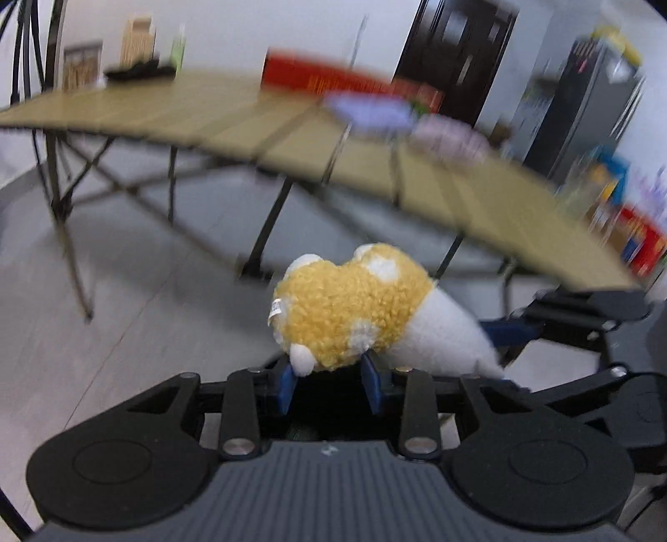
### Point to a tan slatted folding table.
(233, 116)

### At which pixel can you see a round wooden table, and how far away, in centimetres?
I don't see the round wooden table anywhere in the frame.

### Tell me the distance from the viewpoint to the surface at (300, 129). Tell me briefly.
I'd estimate 31.4 centimetres.

